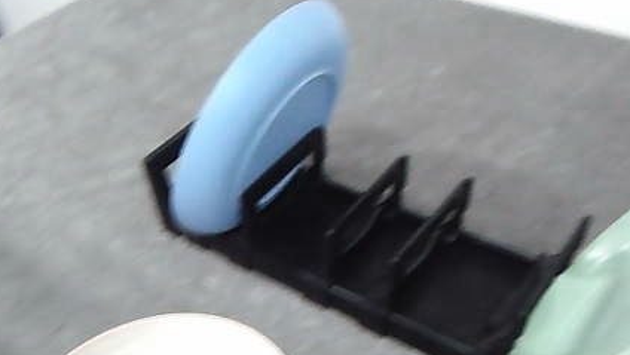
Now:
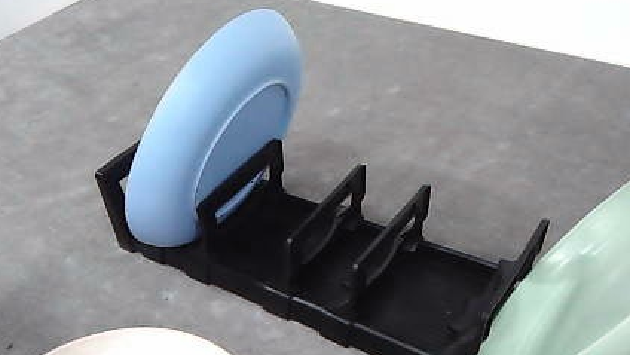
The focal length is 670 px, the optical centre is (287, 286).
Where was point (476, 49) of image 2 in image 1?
[523, 28]
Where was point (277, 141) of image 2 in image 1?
[320, 129]
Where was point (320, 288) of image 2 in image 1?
[358, 277]
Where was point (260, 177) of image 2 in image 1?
[302, 165]
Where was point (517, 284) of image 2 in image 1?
[555, 279]
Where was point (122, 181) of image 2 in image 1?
[168, 168]
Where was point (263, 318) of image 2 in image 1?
[302, 306]
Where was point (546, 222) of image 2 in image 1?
[586, 218]
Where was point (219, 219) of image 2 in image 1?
[261, 206]
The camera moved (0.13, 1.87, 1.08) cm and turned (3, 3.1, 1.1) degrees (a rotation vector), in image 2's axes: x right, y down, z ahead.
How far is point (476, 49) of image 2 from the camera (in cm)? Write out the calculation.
Match in image 1: (523, 28)
Lens distortion: small
Corrected for the turn = (523, 28) rotated by (-3, -3.1, -1.1) degrees = (475, 68)
Disparity in y = 68 - 49 = 19 px
Pixels from centre = 68 - 286 = -218 px
Depth = (focal length × move down - pixels from centre × move ahead) / disparity = (670 × 1.87 - (-218) × 1.08) / 19 = (1252.9 - (-235.44)) / 19 = 1488.34 / 19 = 78.3 cm
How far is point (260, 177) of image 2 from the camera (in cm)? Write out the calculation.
Match in image 1: (302, 165)
Lens distortion: small
Corrected for the turn = (302, 165) rotated by (-3, -3.1, -1.1) degrees = (264, 201)
Disparity in y = 201 - 177 = 24 px
Pixels from centre = 201 - 286 = -85 px
Depth = (focal length × move down - pixels from centre × move ahead) / disparity = (670 × 1.87 - (-85) × 1.08) / 24 = (1252.9 - (-91.8)) / 24 = 1344.7 / 24 = 56.0 cm
